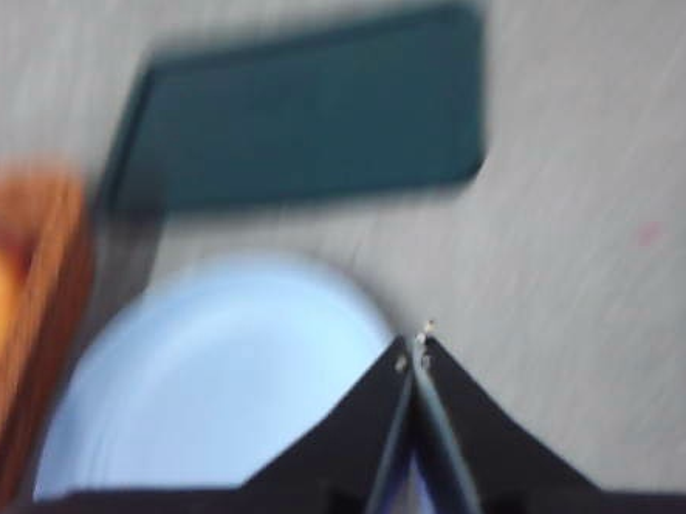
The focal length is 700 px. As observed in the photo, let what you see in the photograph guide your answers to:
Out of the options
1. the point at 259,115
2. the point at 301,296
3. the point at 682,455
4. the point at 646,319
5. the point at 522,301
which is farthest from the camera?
the point at 259,115

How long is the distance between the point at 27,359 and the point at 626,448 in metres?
0.304

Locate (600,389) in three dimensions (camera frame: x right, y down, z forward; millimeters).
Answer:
(118, 61, 316)

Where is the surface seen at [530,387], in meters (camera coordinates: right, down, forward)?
(0.089, 0.062, 0.329)

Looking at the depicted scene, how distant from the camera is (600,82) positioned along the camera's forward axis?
390 millimetres

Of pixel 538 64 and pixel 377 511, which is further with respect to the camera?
pixel 538 64

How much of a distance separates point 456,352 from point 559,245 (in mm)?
78

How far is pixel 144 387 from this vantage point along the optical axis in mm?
415

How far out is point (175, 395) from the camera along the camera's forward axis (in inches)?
15.96

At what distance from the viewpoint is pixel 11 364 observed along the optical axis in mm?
381

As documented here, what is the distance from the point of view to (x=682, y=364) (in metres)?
0.306

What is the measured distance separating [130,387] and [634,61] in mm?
345

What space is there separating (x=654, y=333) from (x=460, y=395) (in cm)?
24.9

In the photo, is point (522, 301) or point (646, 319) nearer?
point (646, 319)

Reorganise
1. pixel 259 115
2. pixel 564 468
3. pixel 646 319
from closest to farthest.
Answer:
pixel 564 468
pixel 646 319
pixel 259 115

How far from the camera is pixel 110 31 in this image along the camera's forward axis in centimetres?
59.5

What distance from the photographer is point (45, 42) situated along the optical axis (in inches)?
24.55

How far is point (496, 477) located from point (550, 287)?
0.280 metres

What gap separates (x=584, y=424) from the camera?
312 millimetres

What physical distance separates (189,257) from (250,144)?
3.29 inches

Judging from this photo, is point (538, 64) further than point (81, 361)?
No

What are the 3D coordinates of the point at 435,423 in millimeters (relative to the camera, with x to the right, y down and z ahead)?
(13, 24, 100)

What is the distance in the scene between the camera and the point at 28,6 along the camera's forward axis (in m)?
0.664
